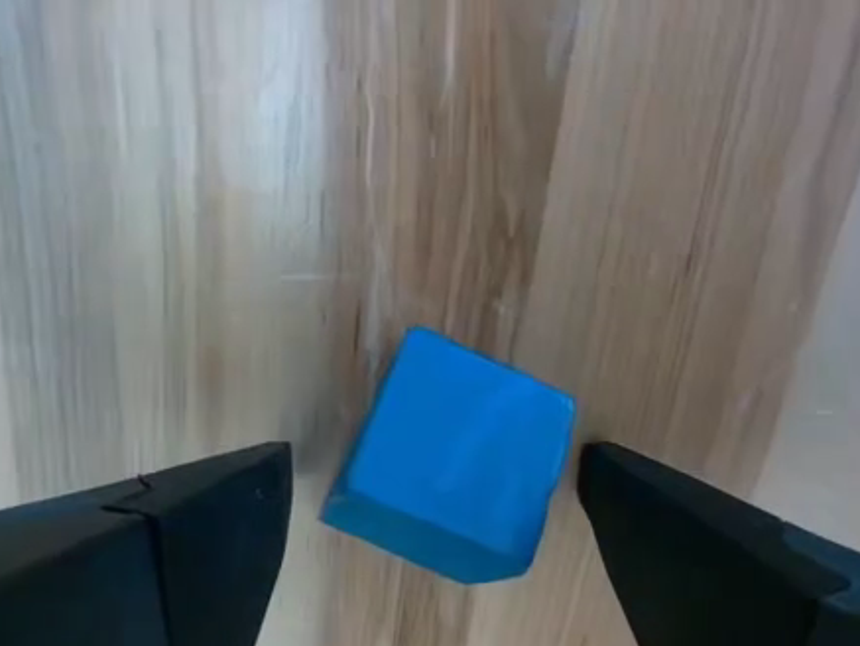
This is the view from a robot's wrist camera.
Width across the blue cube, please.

Roughly 0.027 m

